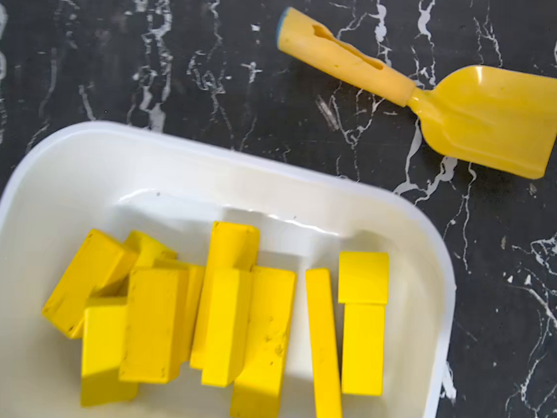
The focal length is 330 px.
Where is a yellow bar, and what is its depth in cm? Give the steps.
Pixel: (99, 268)
Opposite edges: (64, 271), (105, 296)
Size in pixels = √((105 − 64)² + (296 − 271)²) = 48 px
Actual size ≈ 3.1 cm
Depth = focal length × actual size / size in pixels = 330 × 3.1 / 48 = 21.3 cm
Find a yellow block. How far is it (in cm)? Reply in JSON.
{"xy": [256, 393], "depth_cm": 20.6}
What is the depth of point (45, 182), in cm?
18.6
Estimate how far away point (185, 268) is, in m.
0.201
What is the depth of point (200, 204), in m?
0.234
